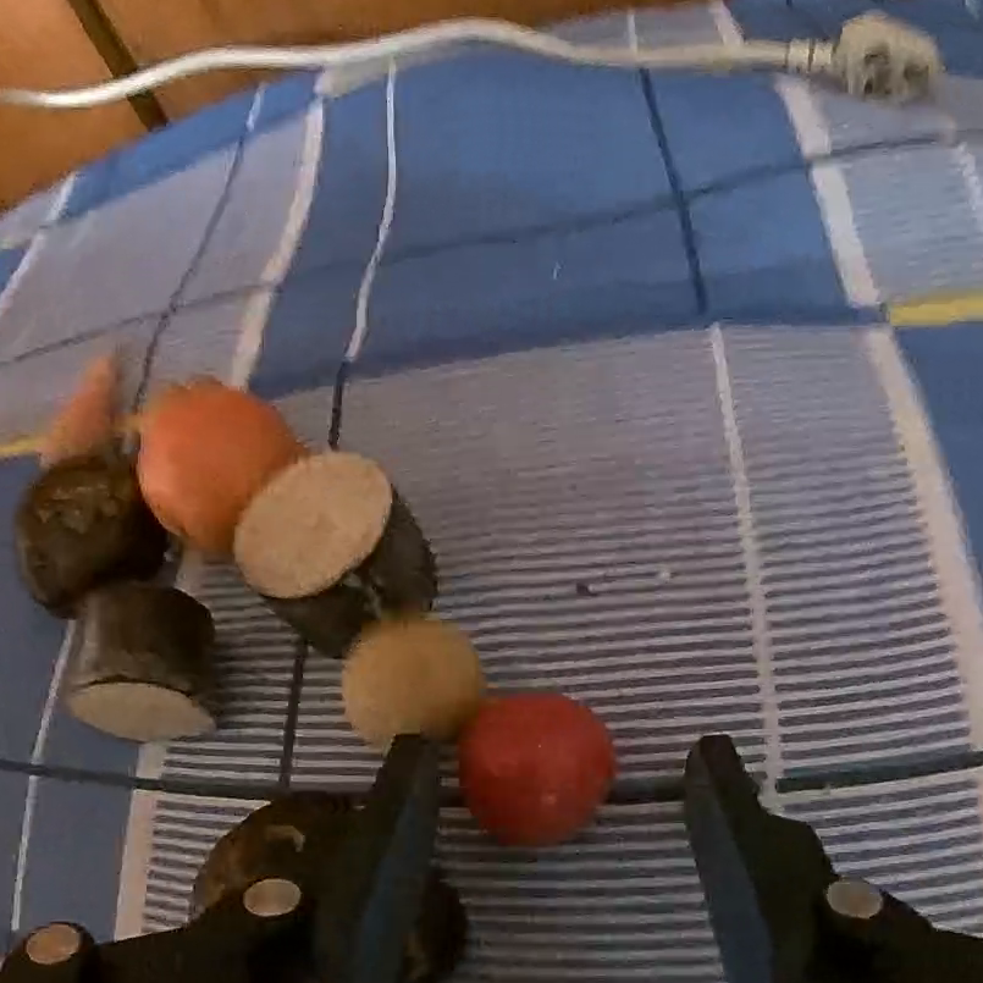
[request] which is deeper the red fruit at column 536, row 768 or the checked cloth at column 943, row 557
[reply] The checked cloth is further away.
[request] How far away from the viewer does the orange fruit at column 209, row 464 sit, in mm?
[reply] About 139mm.
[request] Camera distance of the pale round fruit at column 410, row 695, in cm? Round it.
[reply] I'd say 12cm.
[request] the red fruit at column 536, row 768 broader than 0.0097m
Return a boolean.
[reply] True
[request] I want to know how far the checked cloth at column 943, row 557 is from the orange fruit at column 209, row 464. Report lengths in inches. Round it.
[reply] The distance is about 6in.
